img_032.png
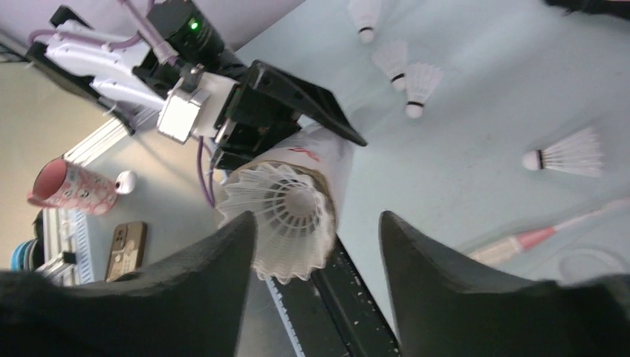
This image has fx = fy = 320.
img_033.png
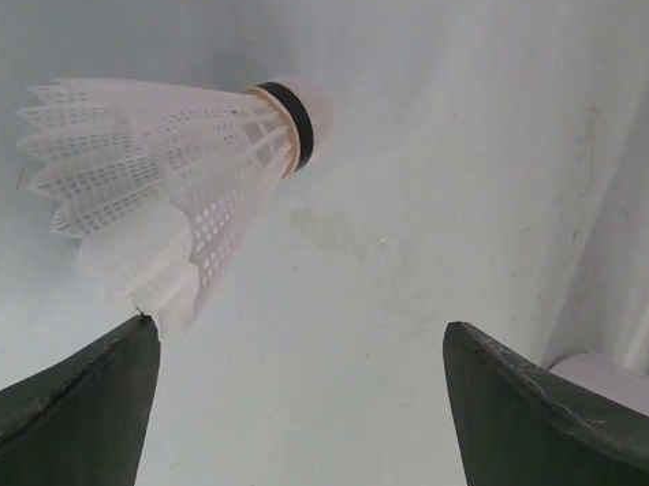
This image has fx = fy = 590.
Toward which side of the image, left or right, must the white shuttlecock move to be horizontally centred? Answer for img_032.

left

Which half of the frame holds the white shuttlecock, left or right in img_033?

left

